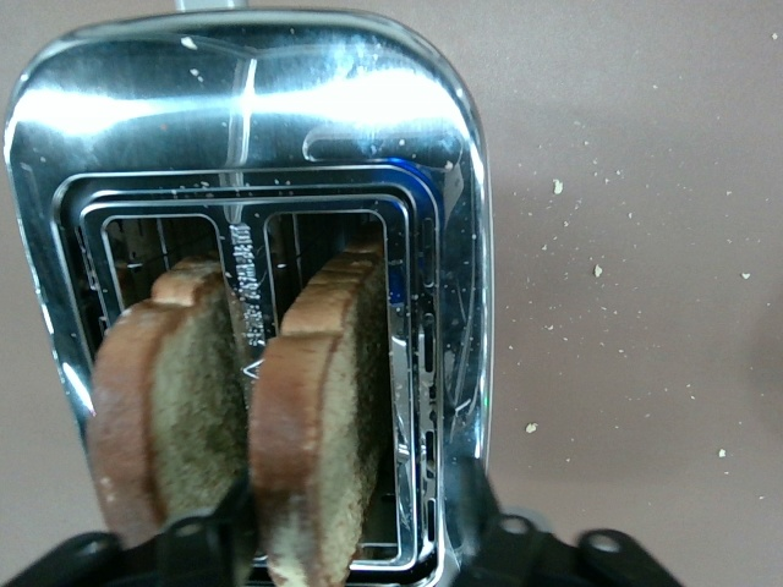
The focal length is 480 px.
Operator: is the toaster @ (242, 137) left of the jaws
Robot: Yes
